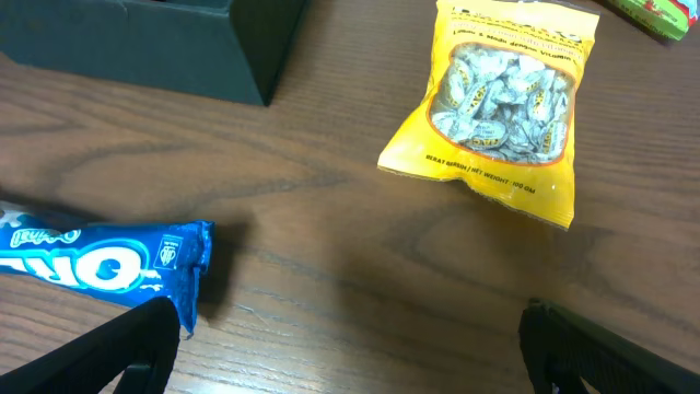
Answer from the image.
The gripper is lined up with the yellow packet at (485,135) once it moves 77 mm to the right and 19 mm up.
With the gripper as reference, the Oreo packet at (127,264) sits to the left.
Ignoring sideways offset, the yellow packet at (485,135) is ahead of the fingertips along the approach axis by 125 mm.
The camera depth at the Oreo packet at (127,264) is 169 mm.
